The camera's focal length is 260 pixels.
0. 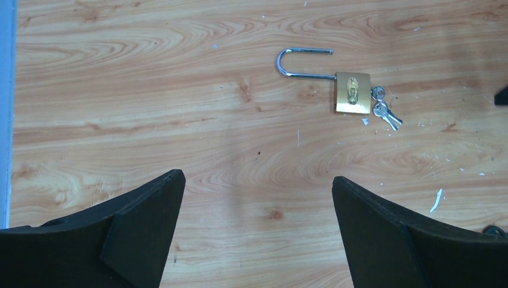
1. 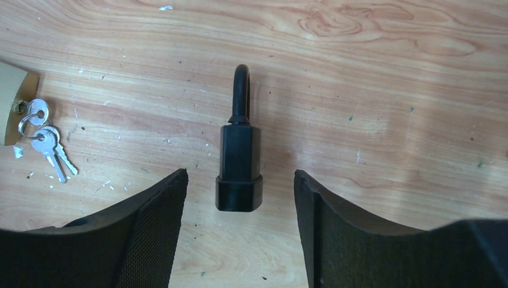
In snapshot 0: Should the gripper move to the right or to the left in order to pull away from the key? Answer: left
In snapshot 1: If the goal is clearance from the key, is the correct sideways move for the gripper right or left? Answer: right
